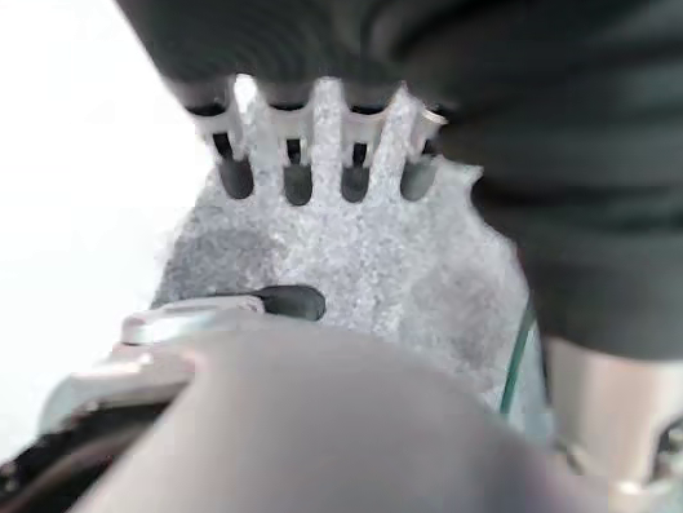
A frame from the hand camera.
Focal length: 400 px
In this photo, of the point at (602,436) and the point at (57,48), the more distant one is the point at (57,48).
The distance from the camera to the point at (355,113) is 0.134 metres.
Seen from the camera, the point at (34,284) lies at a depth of 0.626 metres.
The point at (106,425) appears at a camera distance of 0.111 metres.
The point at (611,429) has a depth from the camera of 0.078 metres.
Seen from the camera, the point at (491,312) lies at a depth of 0.707 metres.
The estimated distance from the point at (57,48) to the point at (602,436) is 0.841 metres.
